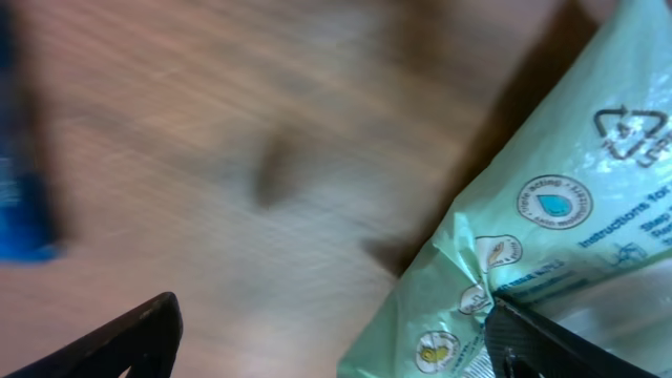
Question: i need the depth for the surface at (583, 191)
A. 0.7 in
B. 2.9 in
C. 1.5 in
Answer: B.

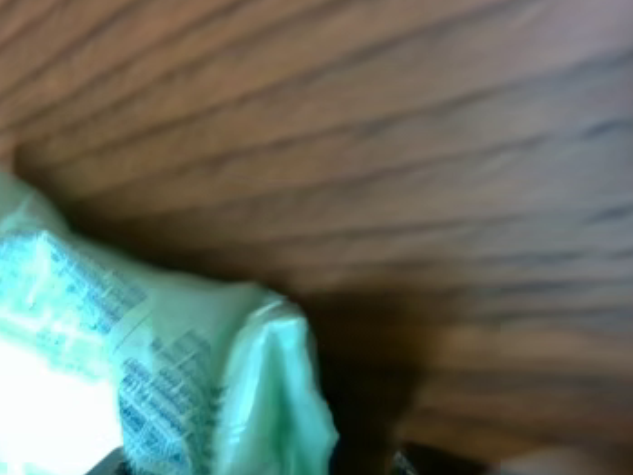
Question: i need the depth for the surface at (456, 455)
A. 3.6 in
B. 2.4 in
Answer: A.

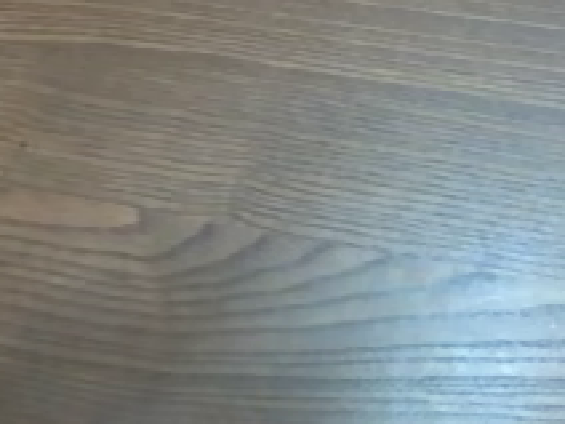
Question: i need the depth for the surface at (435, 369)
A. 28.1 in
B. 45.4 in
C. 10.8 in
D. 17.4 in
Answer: D.

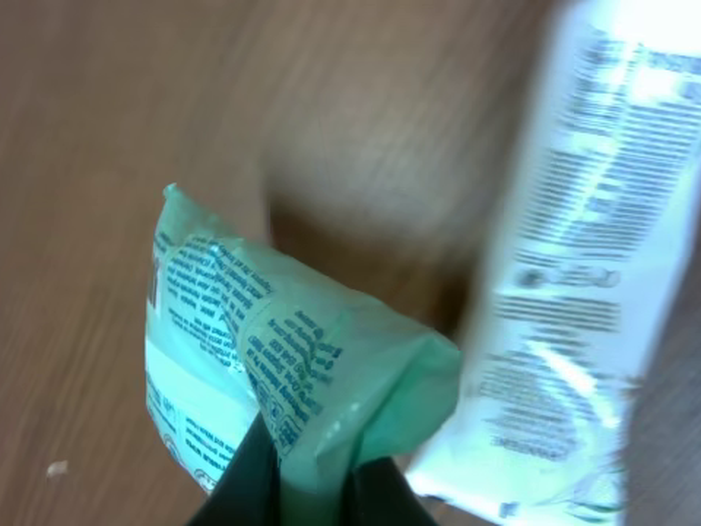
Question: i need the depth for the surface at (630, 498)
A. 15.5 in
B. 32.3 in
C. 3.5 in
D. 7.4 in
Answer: D.

